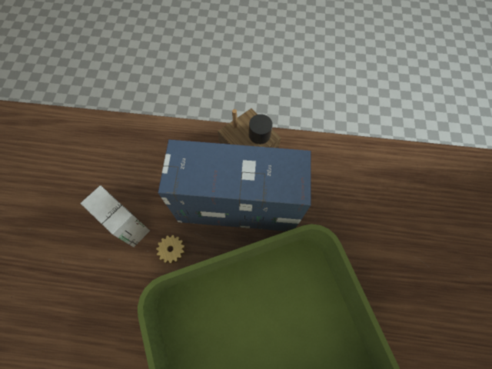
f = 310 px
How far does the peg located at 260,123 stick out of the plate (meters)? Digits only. 0.031
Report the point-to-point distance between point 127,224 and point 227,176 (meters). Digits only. 0.158
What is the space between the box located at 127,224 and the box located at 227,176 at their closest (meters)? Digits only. 0.047
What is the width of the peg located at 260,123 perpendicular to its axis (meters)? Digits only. 0.035
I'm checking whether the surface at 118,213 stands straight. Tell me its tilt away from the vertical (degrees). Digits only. 90
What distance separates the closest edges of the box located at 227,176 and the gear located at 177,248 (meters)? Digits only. 0.024
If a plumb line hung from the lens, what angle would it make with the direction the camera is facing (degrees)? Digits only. 22
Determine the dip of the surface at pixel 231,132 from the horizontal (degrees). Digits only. 0
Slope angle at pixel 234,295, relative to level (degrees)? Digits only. 0
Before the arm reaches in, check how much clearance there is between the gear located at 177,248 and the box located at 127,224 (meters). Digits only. 0.027
